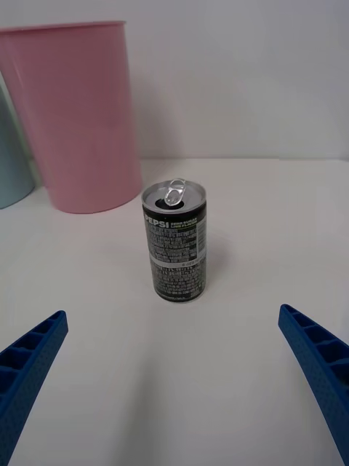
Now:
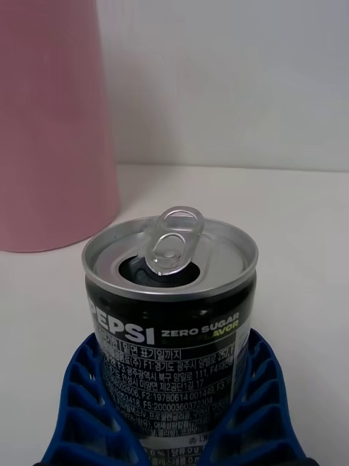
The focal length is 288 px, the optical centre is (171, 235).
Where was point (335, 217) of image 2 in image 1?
[286, 186]
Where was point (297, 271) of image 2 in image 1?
[252, 216]
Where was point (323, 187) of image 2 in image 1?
[283, 168]
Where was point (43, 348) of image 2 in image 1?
[108, 254]
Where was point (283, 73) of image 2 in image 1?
[250, 91]
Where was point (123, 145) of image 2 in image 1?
[142, 145]
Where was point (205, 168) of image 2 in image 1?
[201, 159]
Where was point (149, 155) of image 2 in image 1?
[160, 151]
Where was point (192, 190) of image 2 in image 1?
[191, 174]
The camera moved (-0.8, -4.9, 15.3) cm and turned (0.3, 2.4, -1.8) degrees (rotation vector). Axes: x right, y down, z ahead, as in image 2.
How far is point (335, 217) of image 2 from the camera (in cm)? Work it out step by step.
Match in image 1: (286, 186)
Lens distortion: small
With the camera's turn undone = (286, 186) rotated by (-0.3, -2.4, 1.8) degrees = (274, 192)
Disparity in x = 274 - 335 = -61 px
Pixels from centre = 274 - 171 = 103 px
Depth = (focal length * move right - pixels from centre * move ahead) / disparity = (288 * (-0.8) - 103 * 15.3) / (-61) = (-230.4 - 1575.9) / (-61) = -1806.3 / (-61) = 29.6 cm
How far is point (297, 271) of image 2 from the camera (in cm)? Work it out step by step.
Match in image 1: (252, 216)
Lens distortion: small
With the camera's turn undone = (252, 216) rotated by (-0.3, -2.4, 1.8) degrees = (240, 220)
Disparity in x = 240 - 297 = -57 px
Pixels from centre = 240 - 171 = 69 px
Depth = (focal length * move right - pixels from centre * move ahead) / disparity = (288 * (-0.8) - 69 * 15.3) / (-57) = (-230.4 - 1055.7) / (-57) = -1286.1 / (-57) = 22.6 cm
